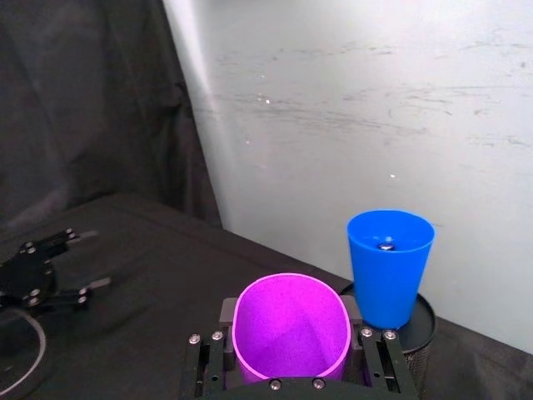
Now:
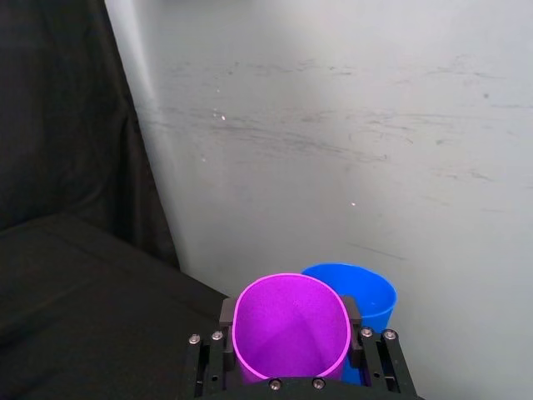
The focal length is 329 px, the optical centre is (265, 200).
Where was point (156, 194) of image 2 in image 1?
[205, 175]
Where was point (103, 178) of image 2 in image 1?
[159, 160]
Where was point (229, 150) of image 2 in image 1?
[273, 131]
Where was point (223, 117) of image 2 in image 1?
[267, 101]
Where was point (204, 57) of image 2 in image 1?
[250, 46]
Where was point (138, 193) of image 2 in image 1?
[188, 175]
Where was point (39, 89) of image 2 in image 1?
[107, 80]
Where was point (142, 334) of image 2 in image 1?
[214, 281]
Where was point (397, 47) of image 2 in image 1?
[436, 25]
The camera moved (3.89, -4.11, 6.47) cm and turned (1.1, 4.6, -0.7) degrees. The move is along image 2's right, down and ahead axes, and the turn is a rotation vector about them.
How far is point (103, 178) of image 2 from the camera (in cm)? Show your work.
In image 1: (159, 160)
Lens distortion: small
With the camera's turn undone = (159, 160) rotated by (-1.1, -4.6, 0.7) degrees = (130, 164)
Shift in x = 130 − 103 = 27 px
Pixels from centre = 130 − 265 = -135 px
Depth = (focal length × move right − pixels from centre × move ahead) / shift = (329 × 3.89 − (-135) × 6.47) / 27 = (1279.81 − (-873.45)) / 27 = 2153.26 / 27 = 79.8 cm
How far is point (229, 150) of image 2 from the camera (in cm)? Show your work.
In image 1: (273, 131)
Lens distortion: small
With the camera's turn undone = (273, 131) rotated by (-1.1, -4.6, 0.7) degrees = (247, 137)
Shift in x = 247 − 229 = 18 px
Pixels from centre = 247 − 265 = -18 px
Depth = (focal length × move right − pixels from centre × move ahead) / shift = (329 × 3.89 − (-18) × 6.47) / 18 = (1279.81 − (-116.46)) / 18 = 1396.27 / 18 = 77.6 cm
